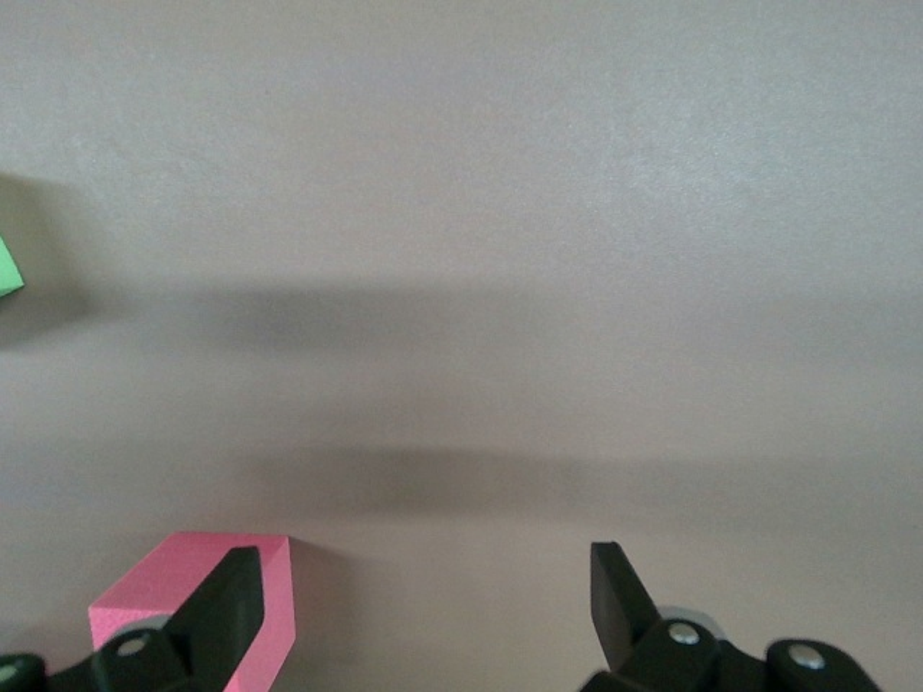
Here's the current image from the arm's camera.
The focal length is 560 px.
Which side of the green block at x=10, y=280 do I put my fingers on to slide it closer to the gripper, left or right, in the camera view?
left

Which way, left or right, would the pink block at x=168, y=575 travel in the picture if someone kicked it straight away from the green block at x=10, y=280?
right

